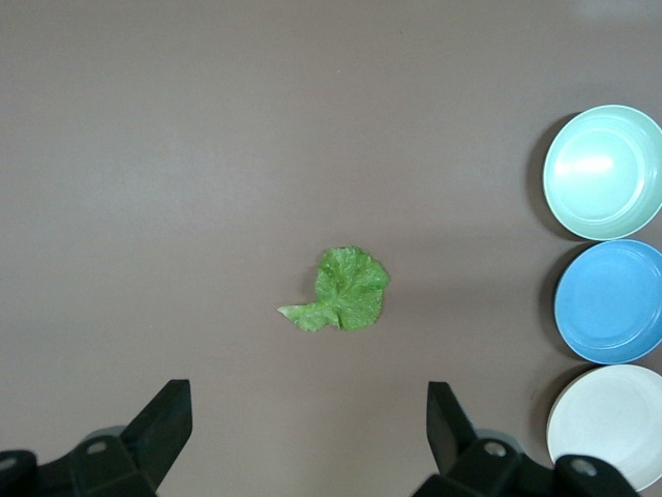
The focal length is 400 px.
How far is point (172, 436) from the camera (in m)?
0.136
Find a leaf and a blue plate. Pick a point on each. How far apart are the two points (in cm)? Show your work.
Leaf: pixel (350, 284), depth ≈ 60.8 cm
Blue plate: pixel (607, 302), depth ≈ 63.7 cm
Gap across the image ≈ 41.6 cm
Depth gap = 63.7 - 60.8 = 2.9 cm
Distance = √(gap across the image² + depth gap²) = √(41.6² + 2.9²) = 41.7 cm
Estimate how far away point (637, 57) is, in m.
0.598
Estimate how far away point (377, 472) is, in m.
0.661
